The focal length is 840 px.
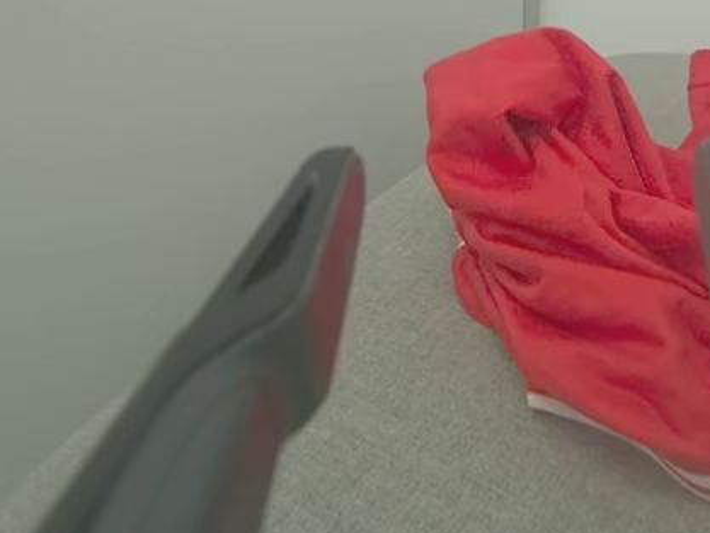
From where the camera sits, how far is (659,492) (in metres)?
0.259

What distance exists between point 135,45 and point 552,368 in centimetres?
35.1

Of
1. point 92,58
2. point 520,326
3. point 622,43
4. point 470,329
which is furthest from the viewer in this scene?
point 622,43

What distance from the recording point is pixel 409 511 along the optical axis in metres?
0.276

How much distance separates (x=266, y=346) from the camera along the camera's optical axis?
8.4 centimetres

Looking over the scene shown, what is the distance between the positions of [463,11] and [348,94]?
14.8 centimetres

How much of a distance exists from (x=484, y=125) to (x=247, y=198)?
1.146 ft

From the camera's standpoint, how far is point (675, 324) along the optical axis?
258mm

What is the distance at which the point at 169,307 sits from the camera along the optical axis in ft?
2.013

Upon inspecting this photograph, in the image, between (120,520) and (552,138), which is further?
(552,138)

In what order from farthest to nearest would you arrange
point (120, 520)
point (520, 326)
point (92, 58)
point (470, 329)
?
point (92, 58) → point (470, 329) → point (520, 326) → point (120, 520)

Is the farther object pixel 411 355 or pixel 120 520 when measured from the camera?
pixel 411 355

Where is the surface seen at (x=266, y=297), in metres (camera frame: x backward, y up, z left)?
(-0.088, -0.003, 0.008)

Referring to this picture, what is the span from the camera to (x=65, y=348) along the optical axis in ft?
1.868

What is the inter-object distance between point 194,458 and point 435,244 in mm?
312

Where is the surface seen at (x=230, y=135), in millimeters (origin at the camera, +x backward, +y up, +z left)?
(-592, 89, 82)

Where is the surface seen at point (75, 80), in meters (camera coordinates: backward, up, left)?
(-0.501, 0.104, 0.152)

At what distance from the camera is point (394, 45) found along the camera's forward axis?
670mm

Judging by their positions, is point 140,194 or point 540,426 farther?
point 140,194

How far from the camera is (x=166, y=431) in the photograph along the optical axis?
0.077m

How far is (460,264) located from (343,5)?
1.114 ft

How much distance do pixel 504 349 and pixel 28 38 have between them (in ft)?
1.018

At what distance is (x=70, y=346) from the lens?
0.573 m
